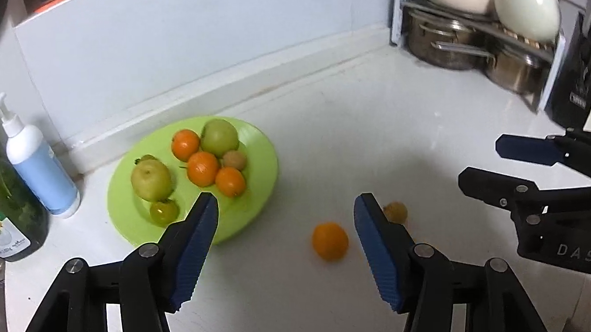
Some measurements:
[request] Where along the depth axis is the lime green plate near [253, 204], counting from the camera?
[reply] Around 10.7 in.
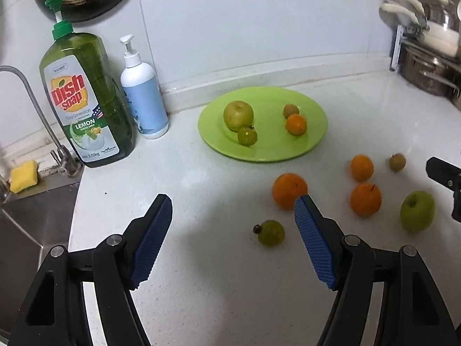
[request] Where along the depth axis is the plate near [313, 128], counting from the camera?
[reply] Around 13.1 in.
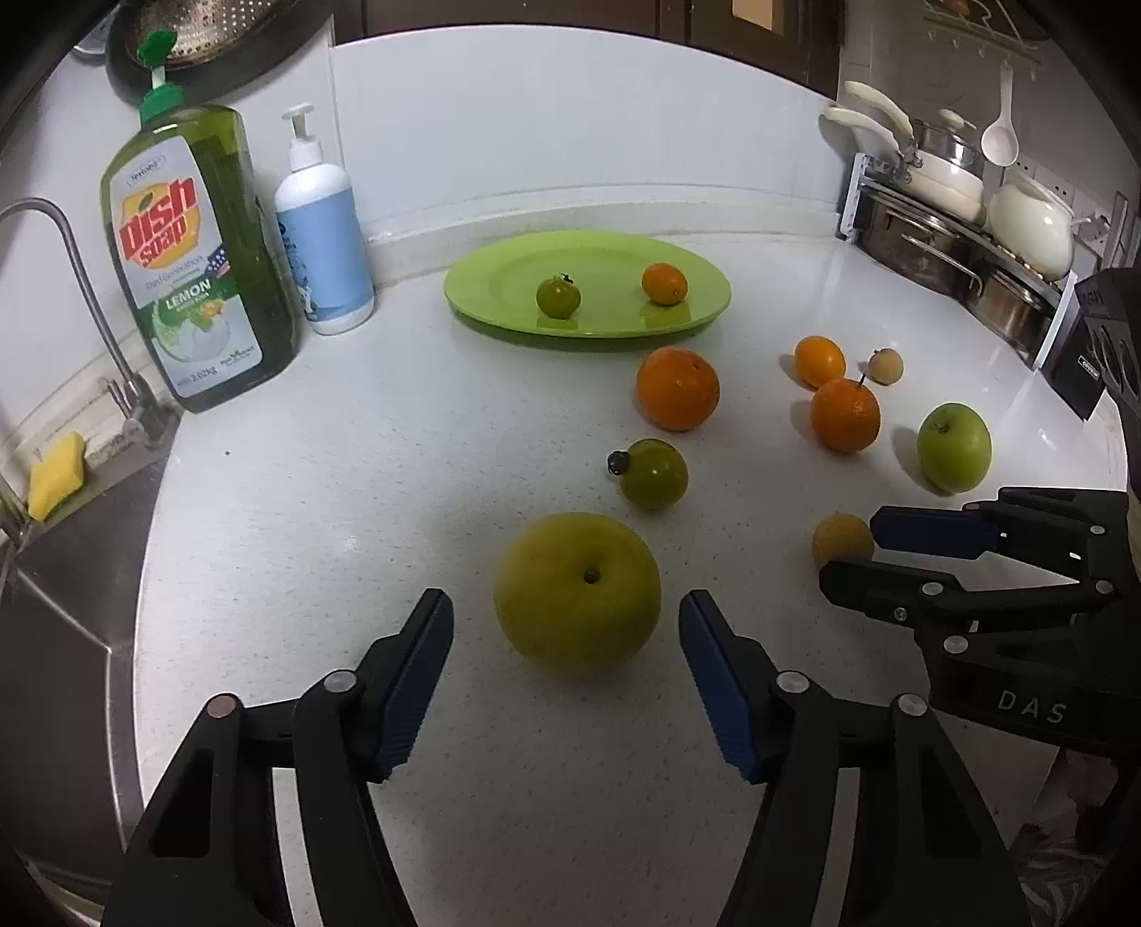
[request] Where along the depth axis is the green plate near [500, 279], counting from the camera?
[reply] Around 12.8 in.
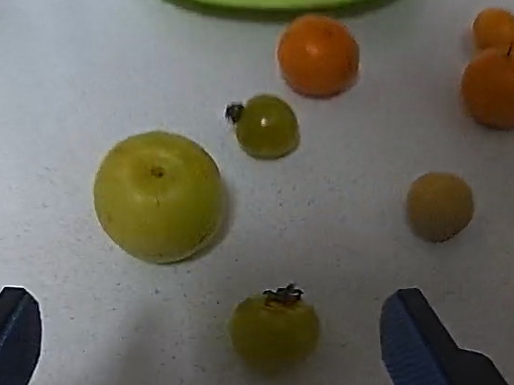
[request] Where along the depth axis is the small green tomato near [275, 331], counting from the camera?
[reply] Around 6.7 in.
